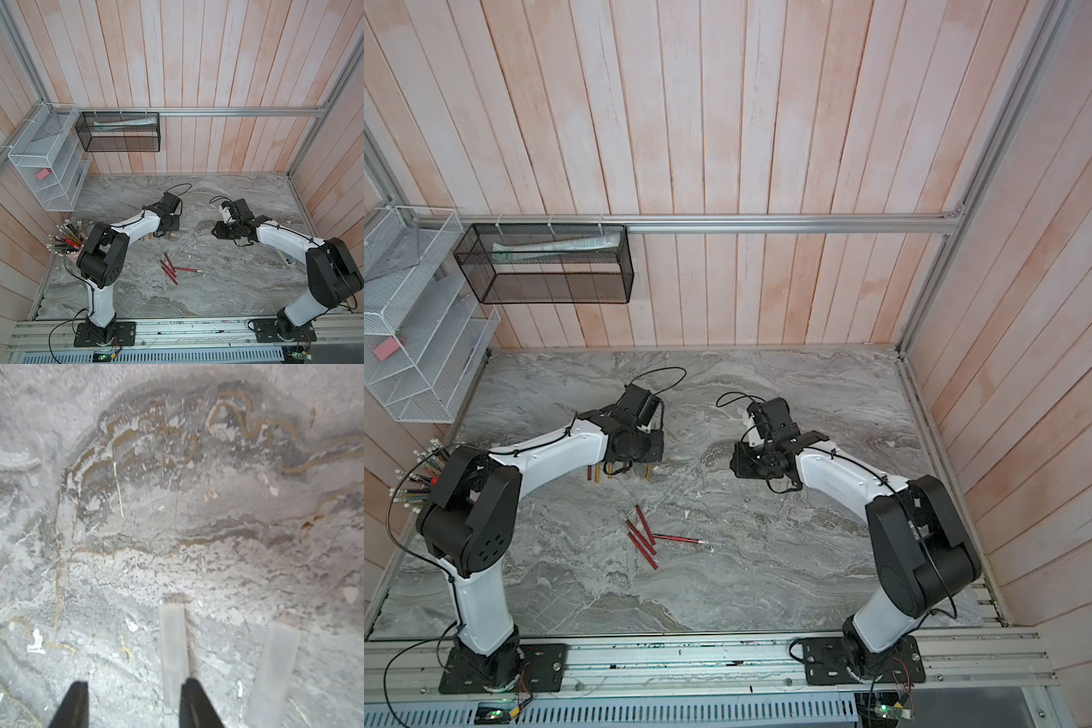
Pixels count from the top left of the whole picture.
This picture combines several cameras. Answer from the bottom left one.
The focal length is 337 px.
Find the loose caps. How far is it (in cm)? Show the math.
Location: (173, 655)
Edges: (170, 602), (178, 709)
Size in pixels = sqrt((178 - 170)^2 + (709 - 602)^2) = 107 px
Actual size ≈ 4.8 cm
Depth = focal length * actual size / size in pixels = 337 * 4.8 / 107 = 15.1 cm
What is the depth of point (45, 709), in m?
0.191
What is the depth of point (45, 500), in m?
0.192
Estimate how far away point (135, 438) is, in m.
0.170
